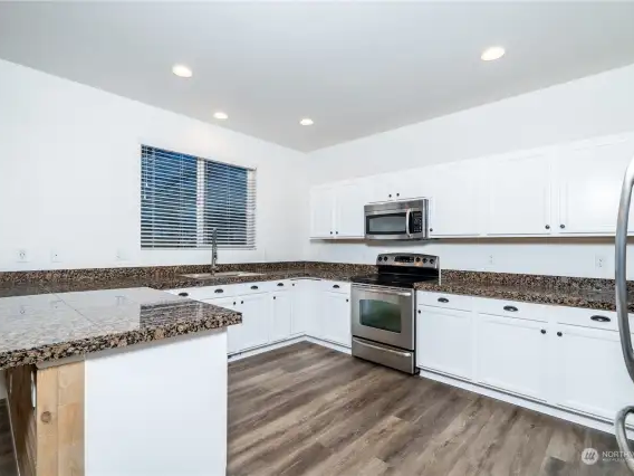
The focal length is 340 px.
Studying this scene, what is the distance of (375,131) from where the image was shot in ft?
13.7

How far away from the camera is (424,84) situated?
2.94 meters

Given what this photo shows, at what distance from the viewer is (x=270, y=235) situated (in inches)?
180

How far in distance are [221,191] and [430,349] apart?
2.87m

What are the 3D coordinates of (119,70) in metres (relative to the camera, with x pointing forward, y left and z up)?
(2.68, 1.59, 1.34)

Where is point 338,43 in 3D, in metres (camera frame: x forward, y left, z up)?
(2.31, -0.15, 1.33)

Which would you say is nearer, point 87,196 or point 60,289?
point 60,289

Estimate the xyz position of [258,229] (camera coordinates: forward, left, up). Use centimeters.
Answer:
(442, 77, 11)

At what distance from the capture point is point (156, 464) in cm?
128

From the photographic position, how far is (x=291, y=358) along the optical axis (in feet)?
11.8

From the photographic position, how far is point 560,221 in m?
2.74

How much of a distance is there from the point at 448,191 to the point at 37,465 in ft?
11.2

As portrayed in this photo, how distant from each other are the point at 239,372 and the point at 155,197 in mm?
1967

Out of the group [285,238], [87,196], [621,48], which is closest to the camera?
[621,48]

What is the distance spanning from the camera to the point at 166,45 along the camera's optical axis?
232 cm

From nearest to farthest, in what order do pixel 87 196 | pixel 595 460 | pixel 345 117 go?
pixel 595 460
pixel 87 196
pixel 345 117

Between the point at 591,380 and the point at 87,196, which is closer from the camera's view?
the point at 591,380

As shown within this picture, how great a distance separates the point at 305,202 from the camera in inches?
200

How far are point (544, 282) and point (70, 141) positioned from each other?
4.29 meters

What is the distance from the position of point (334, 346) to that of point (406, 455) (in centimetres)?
196

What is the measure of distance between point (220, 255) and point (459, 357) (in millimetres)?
2729

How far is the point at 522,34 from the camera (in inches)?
88.3

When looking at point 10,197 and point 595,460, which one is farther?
point 10,197
